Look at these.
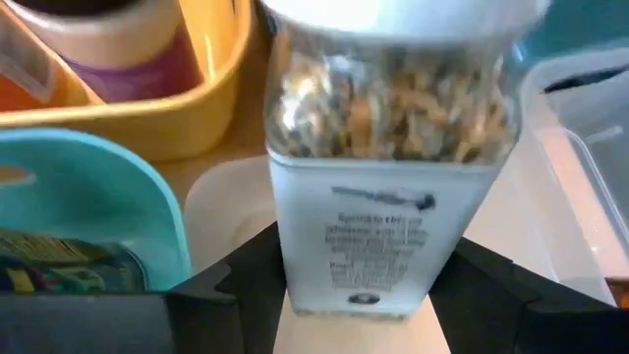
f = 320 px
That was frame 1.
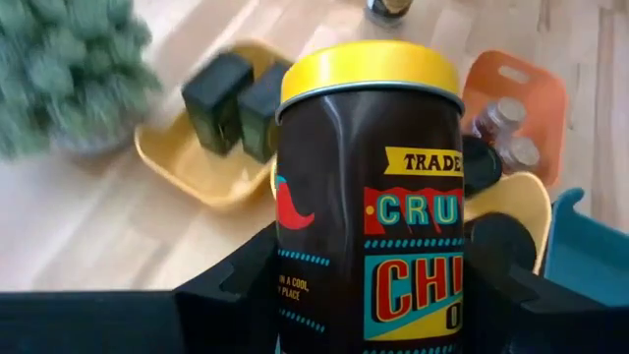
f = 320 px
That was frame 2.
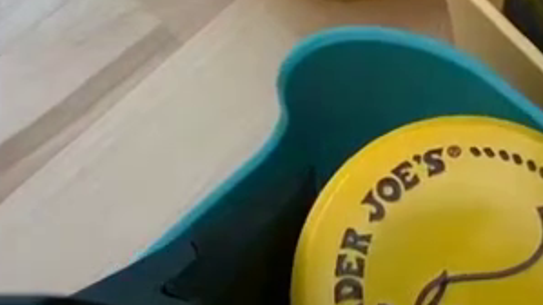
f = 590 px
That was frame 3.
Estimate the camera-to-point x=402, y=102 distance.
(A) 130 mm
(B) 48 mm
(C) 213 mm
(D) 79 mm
A
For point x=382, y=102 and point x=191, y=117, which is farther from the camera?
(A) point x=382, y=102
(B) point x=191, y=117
B
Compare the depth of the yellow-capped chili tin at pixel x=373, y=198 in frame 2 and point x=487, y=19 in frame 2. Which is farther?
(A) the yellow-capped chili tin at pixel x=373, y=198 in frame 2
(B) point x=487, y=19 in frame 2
B
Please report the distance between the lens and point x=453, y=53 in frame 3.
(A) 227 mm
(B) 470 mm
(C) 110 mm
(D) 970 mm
C
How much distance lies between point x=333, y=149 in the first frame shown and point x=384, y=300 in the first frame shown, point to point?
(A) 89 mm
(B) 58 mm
B
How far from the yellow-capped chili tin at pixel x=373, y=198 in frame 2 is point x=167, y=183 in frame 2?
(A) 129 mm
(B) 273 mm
B
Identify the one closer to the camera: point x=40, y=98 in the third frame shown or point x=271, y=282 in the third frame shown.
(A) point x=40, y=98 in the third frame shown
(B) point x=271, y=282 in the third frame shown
B
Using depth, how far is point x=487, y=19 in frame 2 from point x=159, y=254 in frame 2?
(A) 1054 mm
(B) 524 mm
B
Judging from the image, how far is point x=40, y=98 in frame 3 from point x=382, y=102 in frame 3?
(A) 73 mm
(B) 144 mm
B
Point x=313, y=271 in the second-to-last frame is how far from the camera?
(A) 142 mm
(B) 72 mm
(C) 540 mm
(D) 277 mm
B
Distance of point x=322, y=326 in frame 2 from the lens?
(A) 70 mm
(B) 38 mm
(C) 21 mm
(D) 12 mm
A
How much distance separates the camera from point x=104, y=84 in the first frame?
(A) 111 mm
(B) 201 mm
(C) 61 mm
A
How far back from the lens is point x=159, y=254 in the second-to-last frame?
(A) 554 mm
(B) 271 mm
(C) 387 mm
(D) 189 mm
B
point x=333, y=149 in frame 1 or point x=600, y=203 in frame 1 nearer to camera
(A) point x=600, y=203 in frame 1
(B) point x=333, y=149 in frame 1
B
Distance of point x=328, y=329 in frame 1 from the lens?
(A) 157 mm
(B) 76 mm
A
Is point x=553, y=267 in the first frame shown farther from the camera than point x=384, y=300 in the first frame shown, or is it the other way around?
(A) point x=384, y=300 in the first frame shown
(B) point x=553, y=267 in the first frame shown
B
